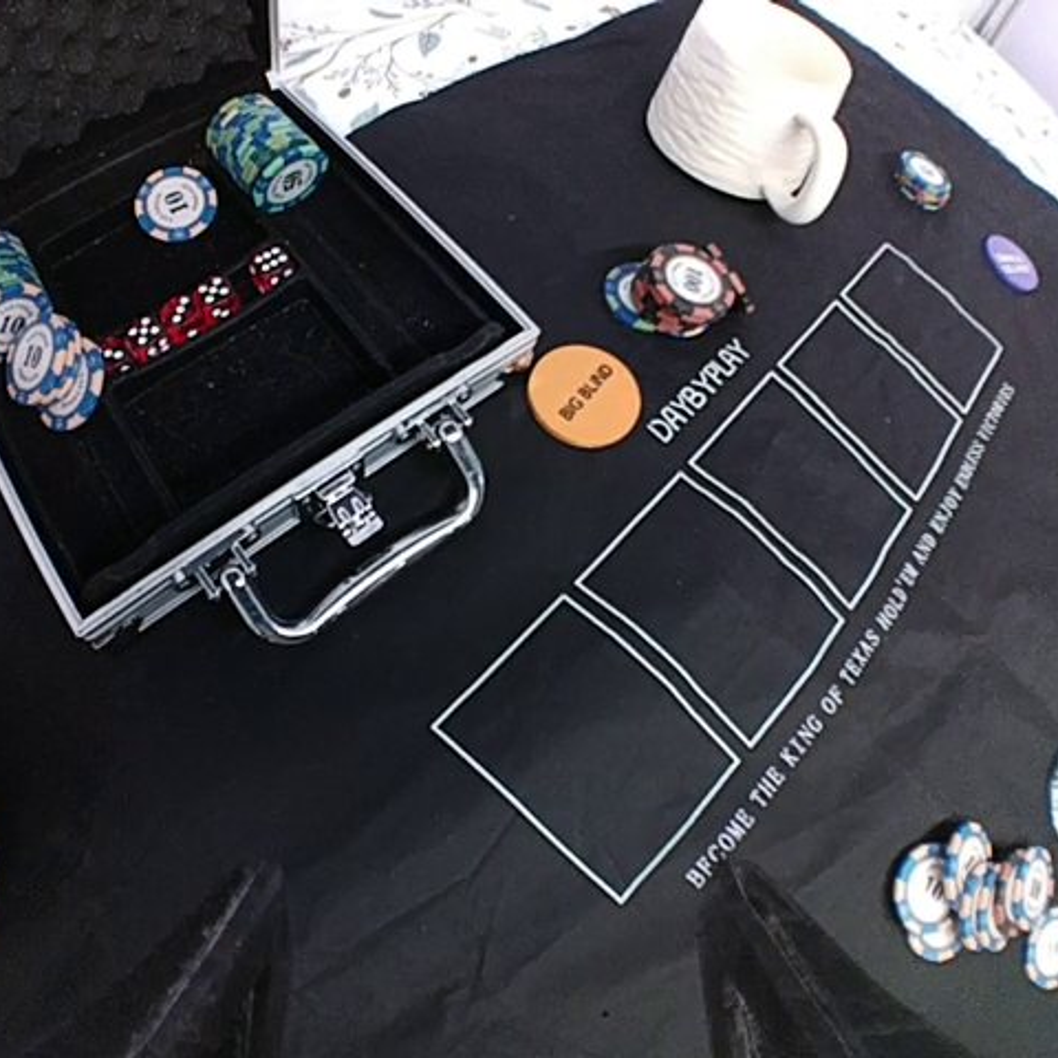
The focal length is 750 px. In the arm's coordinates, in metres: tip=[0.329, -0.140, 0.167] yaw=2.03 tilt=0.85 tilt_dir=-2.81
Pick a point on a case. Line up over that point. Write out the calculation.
Case: at (247, 439)
Where the gripper would land: (428, 851)
Error right in the picture ~ -0.076 m
Error up in the picture ~ 0.149 m
Picture right, in the arm's axes = (cos(yaw), sin(yaw)) = (cos(2.03), sin(2.03)) = (-0.443, 0.896)
Picture up, in the arm's axes = (-sin(yaw), cos(yaw)) = (-0.896, -0.443)
Move = error right * picture right + error up * picture up = -0.076 * (-0.443, 0.896) + 0.149 * (-0.896, -0.443) = (-0.100, -0.134) m
New position = tip + move = (0.329, -0.140) + (-0.100, -0.134) = (0.229, -0.274) m
Distance to move = sqrt((-0.100)**2 + (-0.134)**2) = 0.167 m
Lined up to begin with (within 0.02 m)? 0.167 >= 0.02, so no
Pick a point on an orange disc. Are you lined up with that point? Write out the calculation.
Orange disc: at (585, 397)
Where the gripper would land: (428, 851)
Error right in the picture ~ 0.060 m
Error up in the picture ~ 0.180 m
Picture right, in the arm's axes = (cos(yaw), sin(yaw)) = (cos(2.03), sin(2.03)) = (-0.443, 0.896)
Picture up, in the arm's axes = (-sin(yaw), cos(yaw)) = (-0.896, -0.443)
Move = error right * picture right + error up * picture up = 0.060 * (-0.443, 0.896) + 0.180 * (-0.896, -0.443) = (-0.188, -0.026) m
New position = tip + move = (0.329, -0.140) + (-0.188, -0.026) = (0.141, -0.166) m
Distance to move = sqrt((-0.188)**2 + (-0.026)**2) = 0.190 m
Lined up (within 0.02 m)? 0.190 >= 0.02, so no
